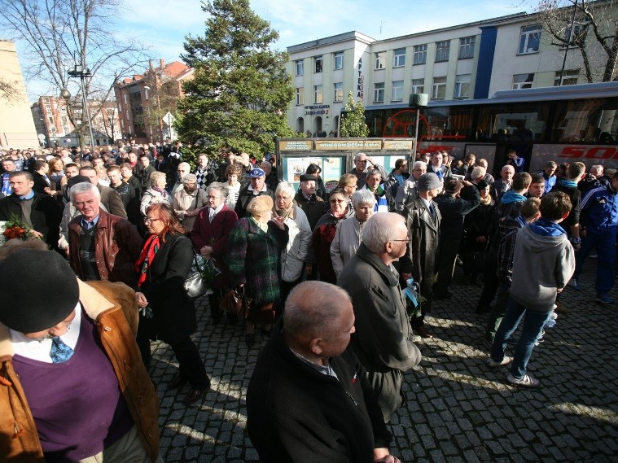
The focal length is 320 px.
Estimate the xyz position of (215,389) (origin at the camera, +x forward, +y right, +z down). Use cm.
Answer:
(335, -96, 162)

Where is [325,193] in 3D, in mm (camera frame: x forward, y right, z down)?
(6387, 330, -762)

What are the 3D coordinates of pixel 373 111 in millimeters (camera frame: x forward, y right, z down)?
(17198, 3468, -6428)

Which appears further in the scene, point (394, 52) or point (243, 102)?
point (394, 52)

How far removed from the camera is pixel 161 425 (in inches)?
115

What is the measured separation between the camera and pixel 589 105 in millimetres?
9688

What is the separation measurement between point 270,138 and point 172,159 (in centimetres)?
412

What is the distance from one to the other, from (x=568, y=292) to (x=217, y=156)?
1172 cm

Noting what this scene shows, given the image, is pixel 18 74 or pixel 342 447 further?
pixel 18 74

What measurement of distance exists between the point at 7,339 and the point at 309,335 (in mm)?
1305

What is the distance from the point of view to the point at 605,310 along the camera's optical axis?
4.75 m

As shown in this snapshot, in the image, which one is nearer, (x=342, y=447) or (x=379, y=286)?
(x=342, y=447)

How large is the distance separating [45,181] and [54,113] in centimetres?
8146

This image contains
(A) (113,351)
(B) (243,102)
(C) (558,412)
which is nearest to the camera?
(A) (113,351)

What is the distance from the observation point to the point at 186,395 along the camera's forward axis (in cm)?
327

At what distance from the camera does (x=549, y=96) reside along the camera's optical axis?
34.0 feet

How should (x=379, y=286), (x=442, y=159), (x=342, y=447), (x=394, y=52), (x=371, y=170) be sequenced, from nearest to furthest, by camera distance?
1. (x=342, y=447)
2. (x=379, y=286)
3. (x=371, y=170)
4. (x=442, y=159)
5. (x=394, y=52)

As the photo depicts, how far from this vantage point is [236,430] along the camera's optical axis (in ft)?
9.35

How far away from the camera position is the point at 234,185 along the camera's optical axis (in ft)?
18.6

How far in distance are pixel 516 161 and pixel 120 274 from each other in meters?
11.0

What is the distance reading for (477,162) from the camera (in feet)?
24.9

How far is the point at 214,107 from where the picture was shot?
12889 millimetres

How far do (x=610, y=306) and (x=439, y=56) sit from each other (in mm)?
28989
